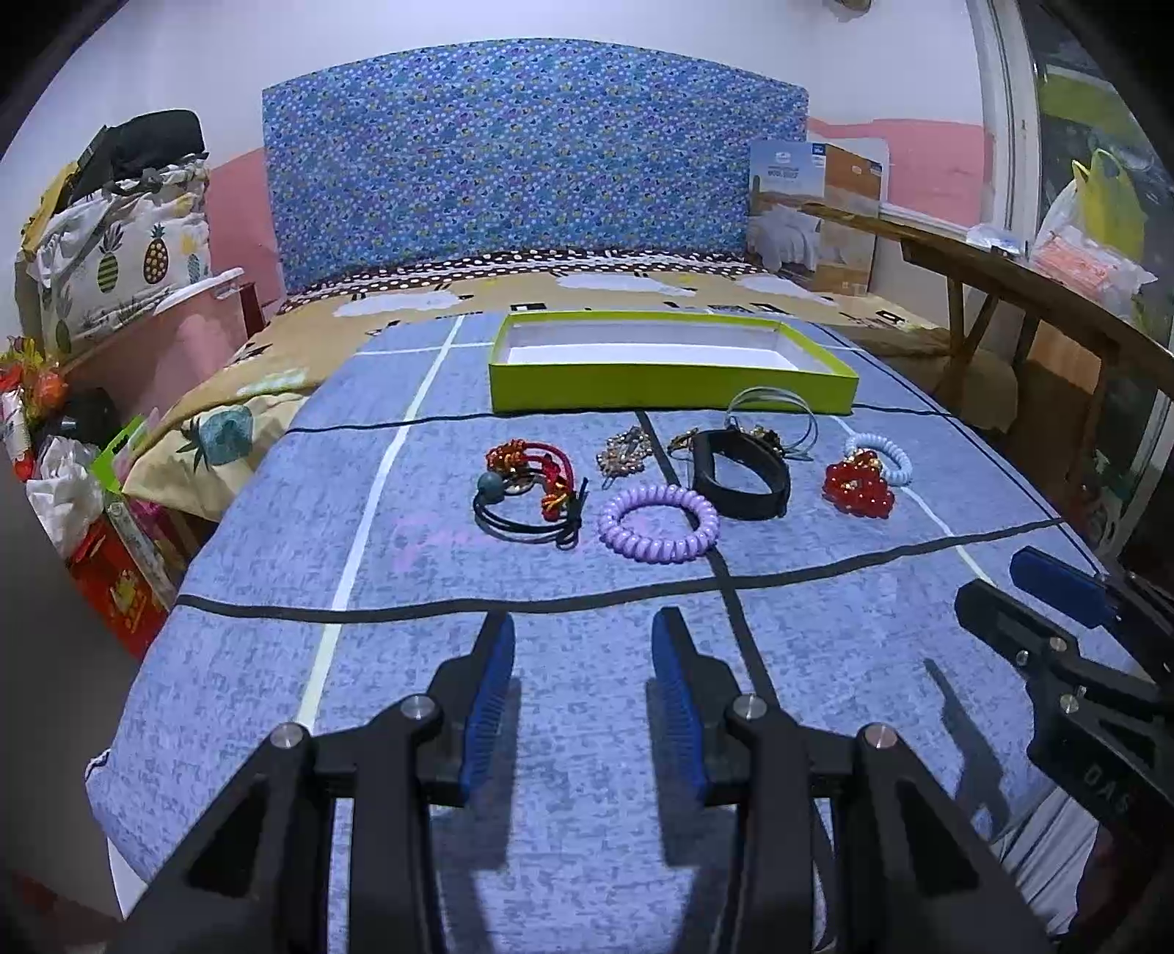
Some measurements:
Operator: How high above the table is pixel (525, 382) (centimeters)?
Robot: 2.0
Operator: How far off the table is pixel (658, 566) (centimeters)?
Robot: 0.0
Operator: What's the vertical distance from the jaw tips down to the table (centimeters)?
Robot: 2.3
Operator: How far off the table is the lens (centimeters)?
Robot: 13.0
